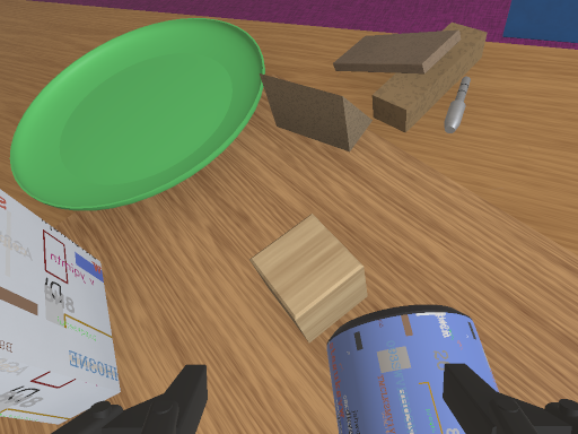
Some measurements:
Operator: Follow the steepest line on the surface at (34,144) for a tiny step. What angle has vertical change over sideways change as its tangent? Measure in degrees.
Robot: 20
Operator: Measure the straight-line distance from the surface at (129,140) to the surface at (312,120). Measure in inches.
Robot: 6.8
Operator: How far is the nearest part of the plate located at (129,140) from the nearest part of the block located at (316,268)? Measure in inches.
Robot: 4.2
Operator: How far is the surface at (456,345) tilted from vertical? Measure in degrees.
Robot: 56
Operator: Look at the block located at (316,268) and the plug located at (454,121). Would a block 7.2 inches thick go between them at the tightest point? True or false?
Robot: False.
